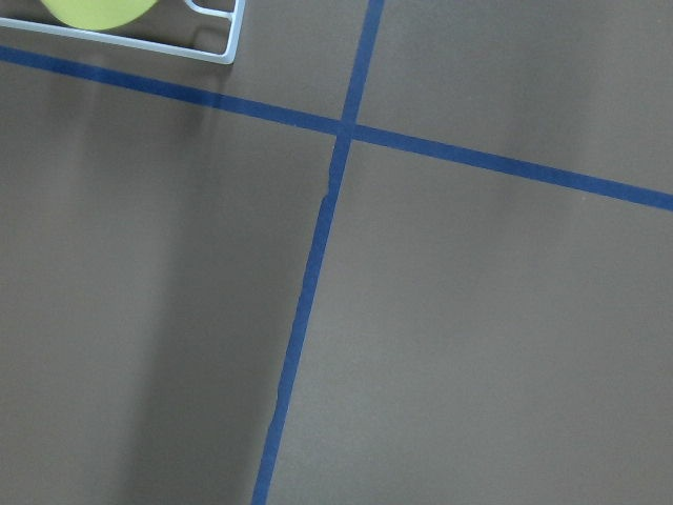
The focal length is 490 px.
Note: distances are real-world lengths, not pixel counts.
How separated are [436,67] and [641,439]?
0.900 ft

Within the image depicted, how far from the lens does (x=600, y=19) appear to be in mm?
302

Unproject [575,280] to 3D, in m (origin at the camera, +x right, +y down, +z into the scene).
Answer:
(0.152, 0.019, 0.312)

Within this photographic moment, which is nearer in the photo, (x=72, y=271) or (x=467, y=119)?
(x=467, y=119)

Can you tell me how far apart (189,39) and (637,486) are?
1.358ft

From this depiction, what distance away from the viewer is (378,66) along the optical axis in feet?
1.025

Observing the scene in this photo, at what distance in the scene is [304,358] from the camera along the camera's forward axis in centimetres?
32.6

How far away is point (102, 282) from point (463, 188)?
9.85 inches

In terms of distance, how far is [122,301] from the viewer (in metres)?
0.333

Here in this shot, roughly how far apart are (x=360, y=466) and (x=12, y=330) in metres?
0.259

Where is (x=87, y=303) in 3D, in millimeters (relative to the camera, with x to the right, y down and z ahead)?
(-172, 36, 334)

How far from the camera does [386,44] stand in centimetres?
31.2

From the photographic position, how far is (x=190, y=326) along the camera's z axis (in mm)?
330

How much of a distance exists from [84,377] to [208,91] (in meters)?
0.214

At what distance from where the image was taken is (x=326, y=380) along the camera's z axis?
326 mm

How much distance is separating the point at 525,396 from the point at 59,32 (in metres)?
0.389

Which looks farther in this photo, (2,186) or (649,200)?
(2,186)

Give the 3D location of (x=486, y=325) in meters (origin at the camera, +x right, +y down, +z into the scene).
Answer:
(0.097, 0.049, 0.317)

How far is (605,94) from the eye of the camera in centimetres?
30.4

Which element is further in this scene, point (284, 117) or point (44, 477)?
point (44, 477)

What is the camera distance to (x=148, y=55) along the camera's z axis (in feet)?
1.055
